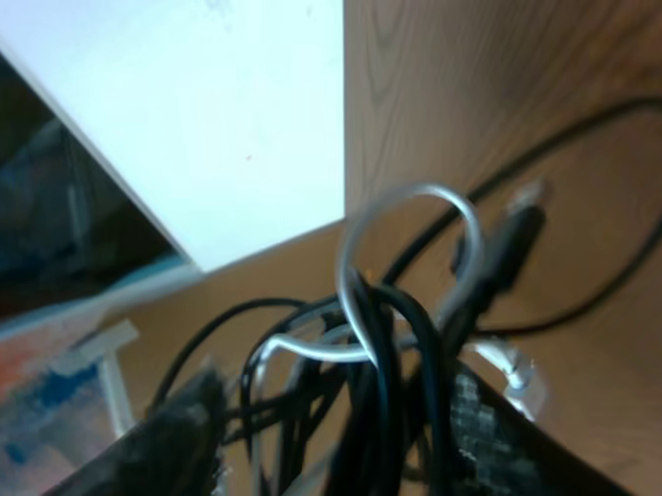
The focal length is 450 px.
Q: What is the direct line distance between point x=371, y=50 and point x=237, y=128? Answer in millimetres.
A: 238mm
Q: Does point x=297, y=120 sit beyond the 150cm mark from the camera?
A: No
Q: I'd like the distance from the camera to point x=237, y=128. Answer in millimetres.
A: 646mm
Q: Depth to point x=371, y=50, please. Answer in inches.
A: 19.6in
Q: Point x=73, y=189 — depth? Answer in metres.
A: 1.091m
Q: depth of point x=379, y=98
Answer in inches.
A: 20.9in
